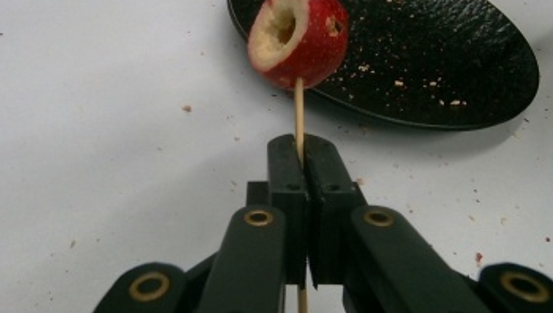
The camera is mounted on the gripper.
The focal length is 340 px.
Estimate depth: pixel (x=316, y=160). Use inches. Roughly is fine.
Estimated at 3 in.

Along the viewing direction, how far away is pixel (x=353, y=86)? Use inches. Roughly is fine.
It's roughly 8 in from the lens.

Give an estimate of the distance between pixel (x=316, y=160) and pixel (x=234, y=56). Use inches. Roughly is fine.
About 6 in apart.

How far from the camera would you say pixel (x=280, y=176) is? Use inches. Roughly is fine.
It's roughly 3 in from the lens.

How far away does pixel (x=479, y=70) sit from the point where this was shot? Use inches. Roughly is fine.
Roughly 9 in from the viewpoint.

